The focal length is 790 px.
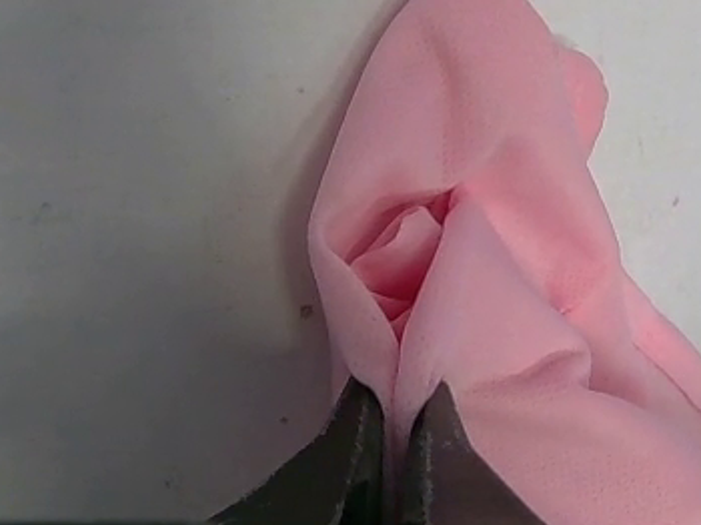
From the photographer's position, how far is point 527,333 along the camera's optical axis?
161 millimetres

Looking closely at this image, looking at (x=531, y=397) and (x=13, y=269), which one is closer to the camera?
(x=13, y=269)

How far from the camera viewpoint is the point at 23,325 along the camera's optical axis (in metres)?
0.13

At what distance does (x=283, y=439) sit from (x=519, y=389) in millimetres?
50

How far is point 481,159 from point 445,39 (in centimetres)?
2.4

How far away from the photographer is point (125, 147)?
5.23 inches

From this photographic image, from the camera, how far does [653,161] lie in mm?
211

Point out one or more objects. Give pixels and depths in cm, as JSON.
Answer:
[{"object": "light pink t-shirt", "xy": [503, 277], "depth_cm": 15.8}]

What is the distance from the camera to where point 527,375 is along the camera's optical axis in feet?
0.53

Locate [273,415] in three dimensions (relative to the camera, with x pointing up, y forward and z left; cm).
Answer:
(-3.1, 16.0, 1.5)

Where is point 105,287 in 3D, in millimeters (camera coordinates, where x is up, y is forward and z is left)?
(-4, 136, 40)

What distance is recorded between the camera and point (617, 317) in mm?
191

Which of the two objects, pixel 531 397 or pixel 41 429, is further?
pixel 531 397

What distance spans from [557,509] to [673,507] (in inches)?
1.38

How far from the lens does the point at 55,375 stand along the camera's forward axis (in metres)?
0.13

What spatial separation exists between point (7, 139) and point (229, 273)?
4.3cm

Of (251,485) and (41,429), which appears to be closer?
(41,429)

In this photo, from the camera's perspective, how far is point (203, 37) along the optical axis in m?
0.14
